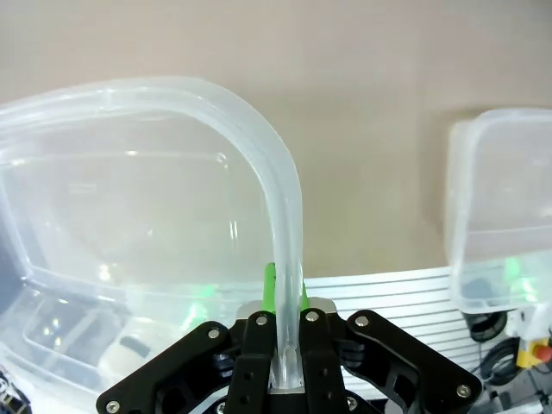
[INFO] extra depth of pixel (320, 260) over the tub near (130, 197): 53 millimetres
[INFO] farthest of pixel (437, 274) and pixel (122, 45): Pixel (437, 274)
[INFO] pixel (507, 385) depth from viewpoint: 559 millimetres
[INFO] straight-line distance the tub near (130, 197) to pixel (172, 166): 70 millimetres
